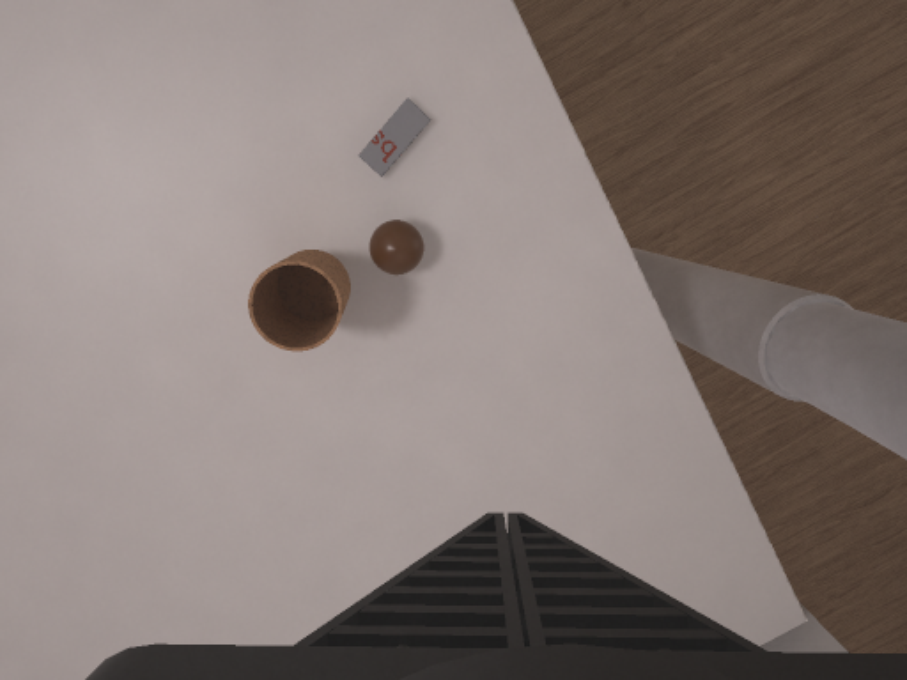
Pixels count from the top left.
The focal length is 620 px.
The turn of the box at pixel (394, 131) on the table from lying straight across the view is 48 degrees.
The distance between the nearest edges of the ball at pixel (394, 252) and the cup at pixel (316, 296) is 23 mm.
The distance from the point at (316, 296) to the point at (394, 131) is 134 mm.
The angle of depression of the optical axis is 76 degrees.
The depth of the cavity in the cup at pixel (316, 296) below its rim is 82 mm.
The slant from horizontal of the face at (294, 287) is 0 degrees.
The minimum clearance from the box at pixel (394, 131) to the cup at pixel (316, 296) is 69 mm.
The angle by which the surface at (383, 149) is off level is 0 degrees.
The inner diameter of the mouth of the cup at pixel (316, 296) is 53 mm.
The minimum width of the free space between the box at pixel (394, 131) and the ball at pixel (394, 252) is 32 mm.
